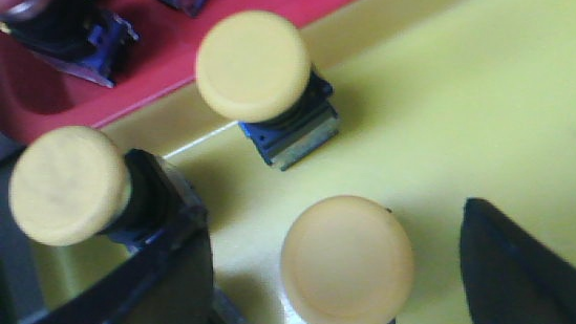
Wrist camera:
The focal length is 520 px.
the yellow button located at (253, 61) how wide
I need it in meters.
Around 0.037 metres
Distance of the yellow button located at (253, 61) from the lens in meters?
Around 0.170 metres
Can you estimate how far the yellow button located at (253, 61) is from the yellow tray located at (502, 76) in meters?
Around 0.124 metres
